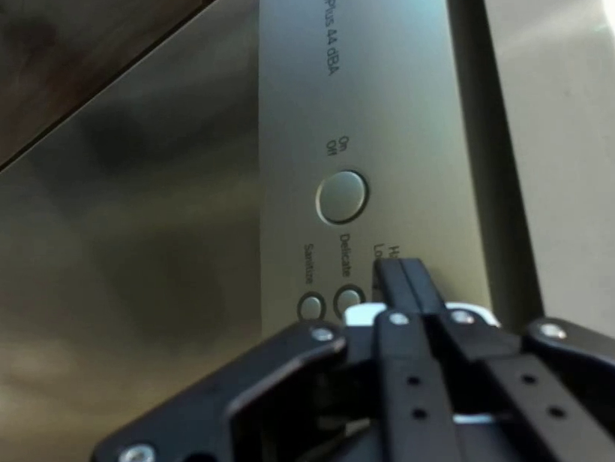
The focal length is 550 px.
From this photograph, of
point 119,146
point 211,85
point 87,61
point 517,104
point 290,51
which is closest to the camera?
point 517,104

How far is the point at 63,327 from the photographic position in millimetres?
402

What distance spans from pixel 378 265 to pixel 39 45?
45.9 centimetres

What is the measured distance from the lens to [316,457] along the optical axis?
0.117 metres

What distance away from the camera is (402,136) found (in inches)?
7.87

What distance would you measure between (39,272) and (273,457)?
0.388 meters

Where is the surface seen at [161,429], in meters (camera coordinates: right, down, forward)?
(-0.024, 0.033, 0.091)

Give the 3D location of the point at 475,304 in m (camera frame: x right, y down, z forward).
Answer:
(0.053, 0.023, 0.175)

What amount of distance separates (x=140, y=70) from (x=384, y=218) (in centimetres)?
23.5

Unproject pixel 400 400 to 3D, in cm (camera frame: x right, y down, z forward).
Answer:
(1.5, 2.8, 9.2)

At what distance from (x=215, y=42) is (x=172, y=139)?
0.062 meters

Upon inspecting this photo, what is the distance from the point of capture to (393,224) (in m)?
0.193

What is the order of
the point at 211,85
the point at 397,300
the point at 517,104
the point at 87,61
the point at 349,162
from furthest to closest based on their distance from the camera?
the point at 87,61 → the point at 211,85 → the point at 349,162 → the point at 517,104 → the point at 397,300

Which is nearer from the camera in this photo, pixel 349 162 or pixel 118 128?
pixel 349 162

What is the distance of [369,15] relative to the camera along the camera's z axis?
22.1 centimetres

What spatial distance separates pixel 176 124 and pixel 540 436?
0.926ft

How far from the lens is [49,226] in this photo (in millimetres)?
429

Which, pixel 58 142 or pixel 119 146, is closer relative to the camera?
pixel 119 146

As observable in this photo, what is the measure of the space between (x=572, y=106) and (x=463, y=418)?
0.400 feet

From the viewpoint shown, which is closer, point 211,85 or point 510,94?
point 510,94

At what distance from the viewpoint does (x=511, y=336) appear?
0.126 m

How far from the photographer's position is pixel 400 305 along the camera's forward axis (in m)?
0.136

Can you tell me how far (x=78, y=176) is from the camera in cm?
40.4
